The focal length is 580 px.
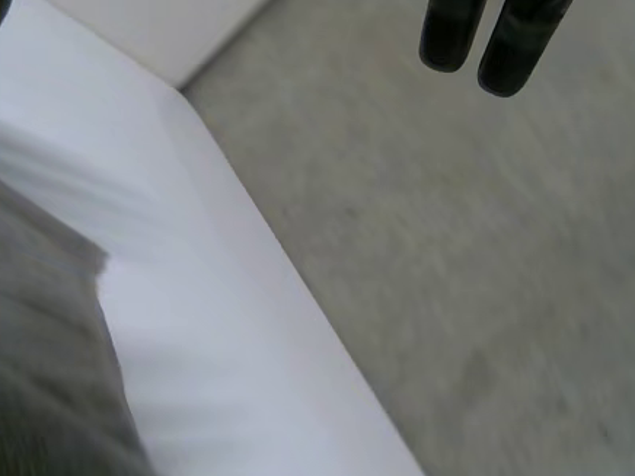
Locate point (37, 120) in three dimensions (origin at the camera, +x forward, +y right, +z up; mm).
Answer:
(422, -215, 90)

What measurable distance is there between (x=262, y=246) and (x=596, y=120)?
38.5 centimetres

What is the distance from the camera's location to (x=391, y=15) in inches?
29.82

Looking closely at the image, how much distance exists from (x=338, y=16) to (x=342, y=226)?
305 mm

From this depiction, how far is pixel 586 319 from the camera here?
1.892 ft

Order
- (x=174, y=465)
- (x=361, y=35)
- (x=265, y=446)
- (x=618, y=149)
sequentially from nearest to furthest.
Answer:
(x=174, y=465) → (x=265, y=446) → (x=618, y=149) → (x=361, y=35)

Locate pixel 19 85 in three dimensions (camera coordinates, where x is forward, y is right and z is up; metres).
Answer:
(0.440, -0.239, 0.123)

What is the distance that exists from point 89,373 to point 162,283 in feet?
0.461

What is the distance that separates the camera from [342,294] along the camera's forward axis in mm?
697

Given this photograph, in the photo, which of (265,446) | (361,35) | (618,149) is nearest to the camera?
(265,446)

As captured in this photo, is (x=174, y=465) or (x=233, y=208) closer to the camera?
(x=174, y=465)

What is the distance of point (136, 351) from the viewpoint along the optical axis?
1.109 ft

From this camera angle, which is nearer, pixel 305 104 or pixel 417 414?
pixel 417 414

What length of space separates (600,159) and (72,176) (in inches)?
20.02

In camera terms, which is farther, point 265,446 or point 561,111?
point 561,111

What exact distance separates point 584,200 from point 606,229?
36mm

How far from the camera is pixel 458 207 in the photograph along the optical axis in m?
0.658

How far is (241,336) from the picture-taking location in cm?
46.7

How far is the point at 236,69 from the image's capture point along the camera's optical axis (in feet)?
2.829

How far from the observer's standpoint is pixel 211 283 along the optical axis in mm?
491

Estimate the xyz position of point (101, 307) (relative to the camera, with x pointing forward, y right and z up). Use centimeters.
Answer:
(32.9, -12.7, -4.1)

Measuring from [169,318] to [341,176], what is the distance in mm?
389

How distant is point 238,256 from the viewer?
584 millimetres
